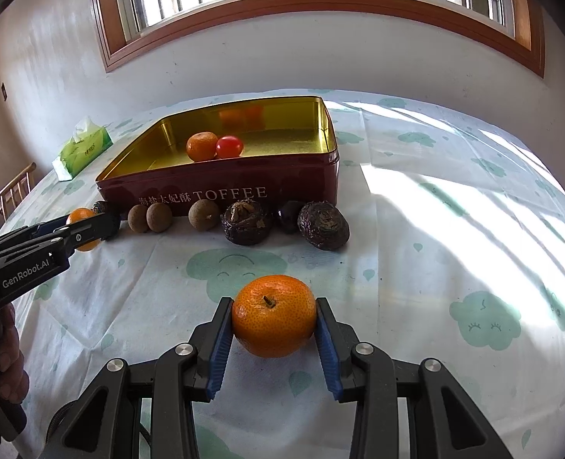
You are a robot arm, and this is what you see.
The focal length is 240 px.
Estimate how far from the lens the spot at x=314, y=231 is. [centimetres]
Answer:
15.1 cm
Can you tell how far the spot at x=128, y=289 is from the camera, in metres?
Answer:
0.149 m
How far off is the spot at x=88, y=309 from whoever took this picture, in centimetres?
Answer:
13.6 cm
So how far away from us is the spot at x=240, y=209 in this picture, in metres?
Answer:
0.160 m
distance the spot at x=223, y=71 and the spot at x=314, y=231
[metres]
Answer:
0.685 m
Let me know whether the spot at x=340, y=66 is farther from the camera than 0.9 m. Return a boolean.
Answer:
False
